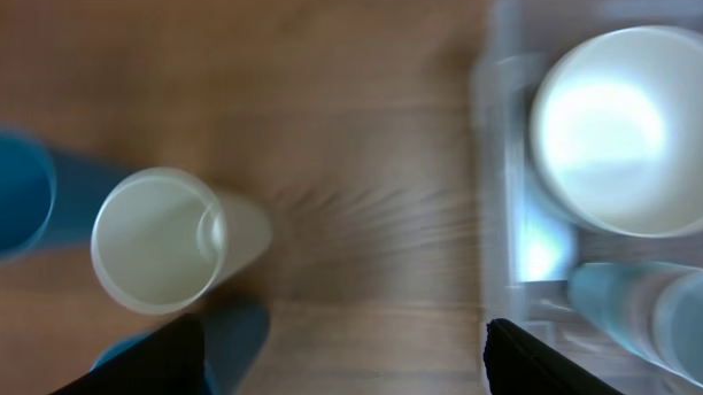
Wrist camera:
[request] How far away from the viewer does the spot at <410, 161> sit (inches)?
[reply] about 16.0 inches
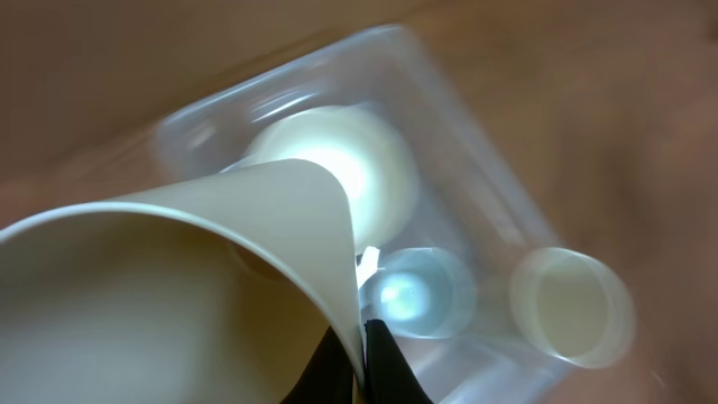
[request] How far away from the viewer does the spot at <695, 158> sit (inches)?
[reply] about 23.3 inches
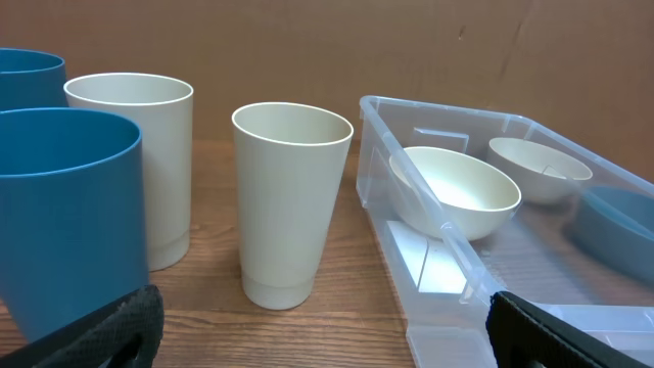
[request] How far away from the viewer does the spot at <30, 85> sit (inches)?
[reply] about 11.3 inches
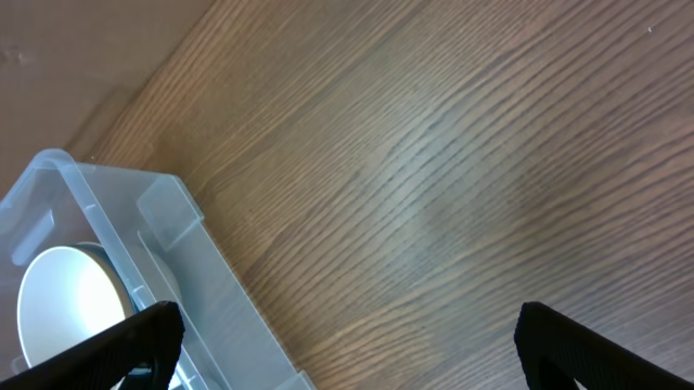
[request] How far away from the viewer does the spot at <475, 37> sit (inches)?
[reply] about 11.8 inches
